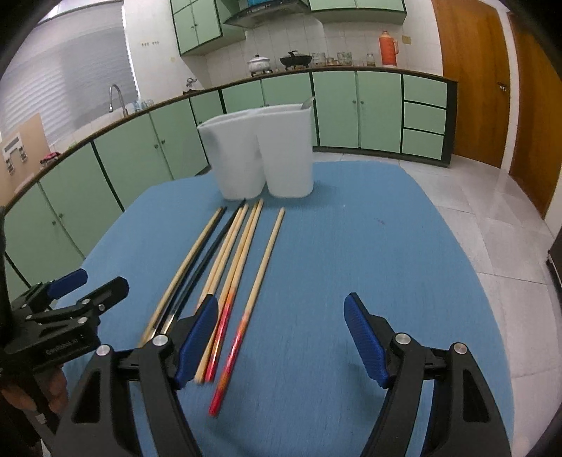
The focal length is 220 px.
The range from the camera to the point at (331, 63) is 1.334 meters.
The range from the camera to the point at (272, 282) is 0.198 meters.
The range from the camera to the point at (332, 240) is 0.227 meters.
The range from the camera to the point at (393, 308) is 0.154 meters.
The range from the camera to the point at (144, 141) is 1.182 meters.
